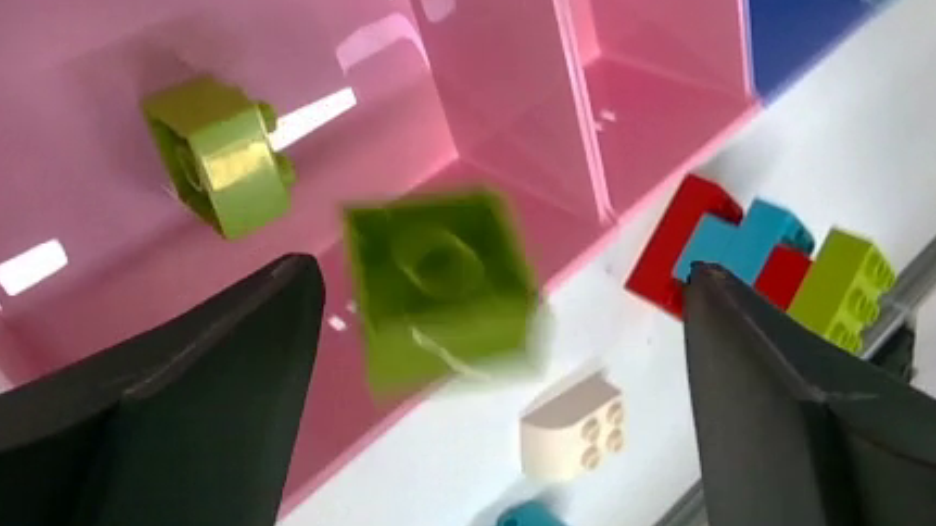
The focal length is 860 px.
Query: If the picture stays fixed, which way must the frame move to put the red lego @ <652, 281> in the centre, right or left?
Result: right
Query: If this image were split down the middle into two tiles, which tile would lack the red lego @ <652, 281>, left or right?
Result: left
